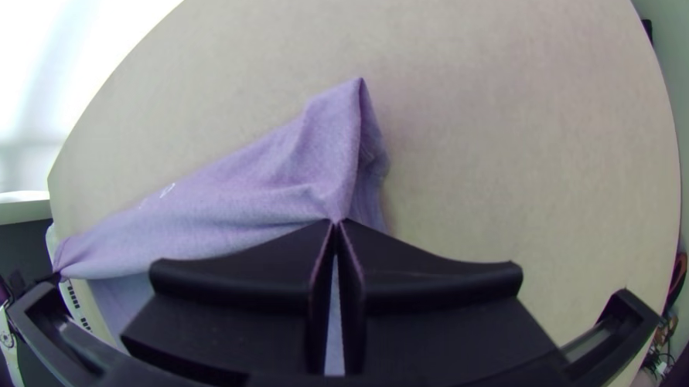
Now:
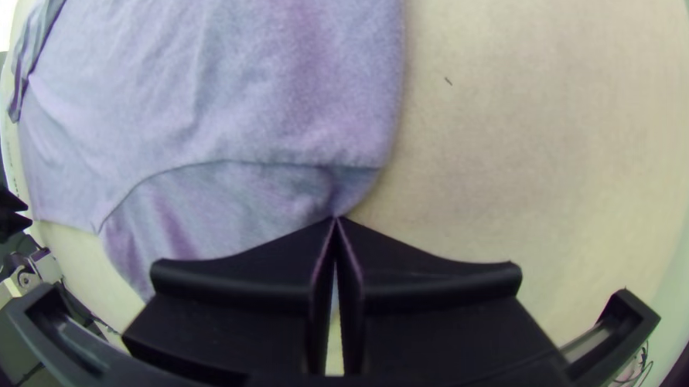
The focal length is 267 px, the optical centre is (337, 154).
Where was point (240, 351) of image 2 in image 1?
on the gripper
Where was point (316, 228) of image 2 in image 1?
on the gripper
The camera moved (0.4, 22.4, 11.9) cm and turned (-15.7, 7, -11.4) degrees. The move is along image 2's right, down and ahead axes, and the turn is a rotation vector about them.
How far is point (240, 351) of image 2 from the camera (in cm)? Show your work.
Match in image 1: it moves with the camera, so can't triangulate
Depth by eye ≈ 2.8 cm
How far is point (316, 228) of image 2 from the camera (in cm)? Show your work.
Match in image 1: it moves with the camera, so can't triangulate
Depth by eye ≈ 8.7 cm
